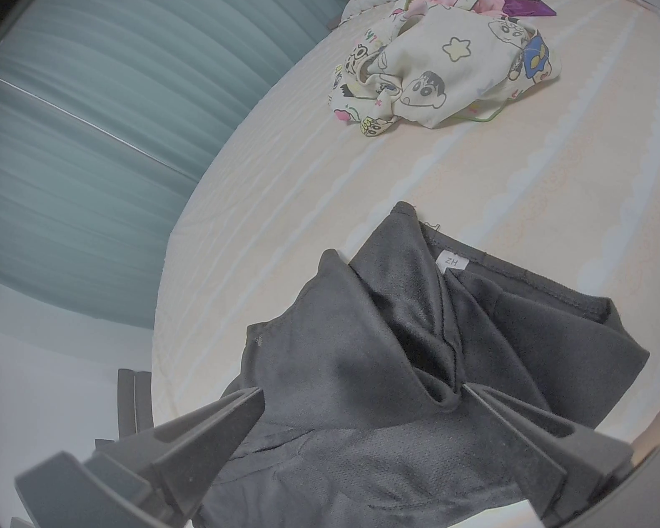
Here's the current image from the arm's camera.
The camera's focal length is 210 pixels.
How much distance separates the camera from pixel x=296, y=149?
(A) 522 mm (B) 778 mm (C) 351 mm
(C) 351 mm
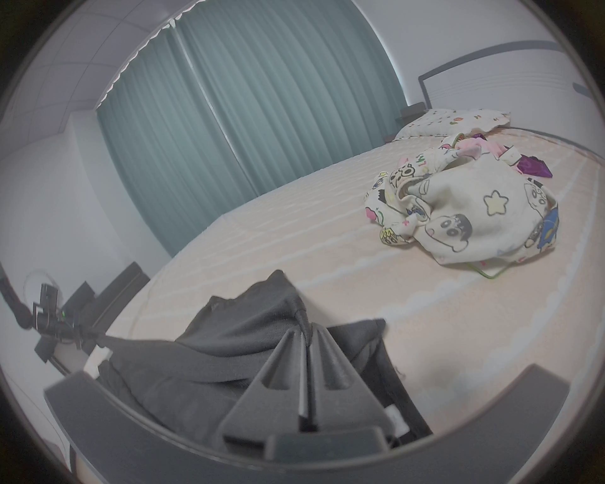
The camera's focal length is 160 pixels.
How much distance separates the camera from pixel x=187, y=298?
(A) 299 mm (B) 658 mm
(A) 299 mm
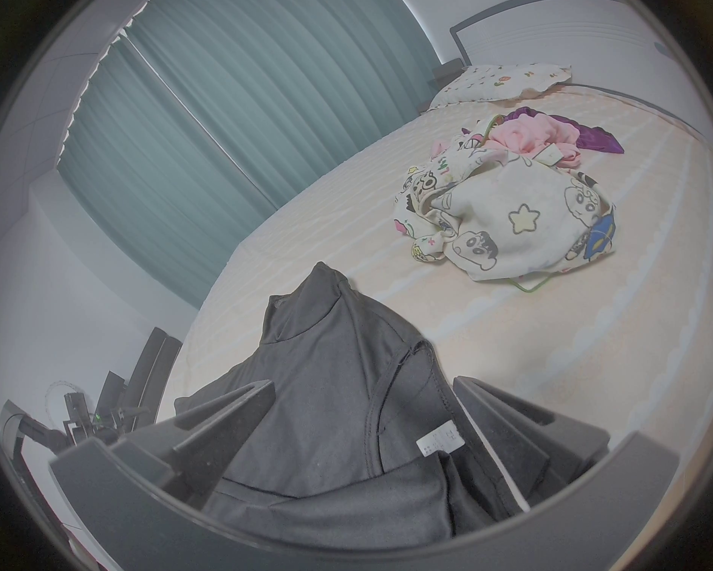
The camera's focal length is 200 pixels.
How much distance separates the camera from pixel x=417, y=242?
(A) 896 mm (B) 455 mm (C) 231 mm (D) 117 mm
(C) 231 mm
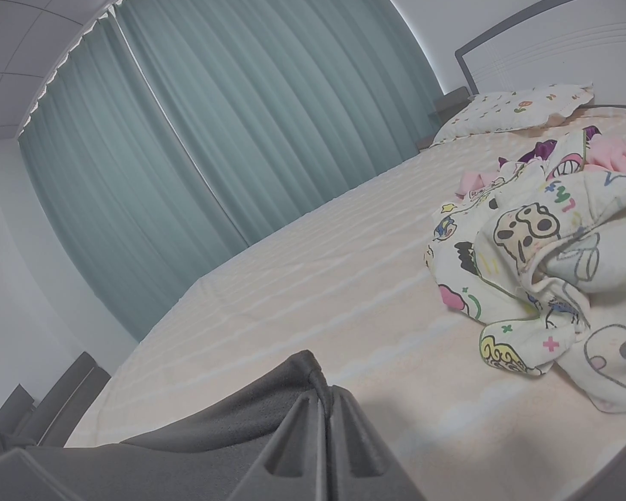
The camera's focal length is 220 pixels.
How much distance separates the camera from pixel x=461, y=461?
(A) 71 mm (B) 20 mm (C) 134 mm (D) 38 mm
(A) 71 mm
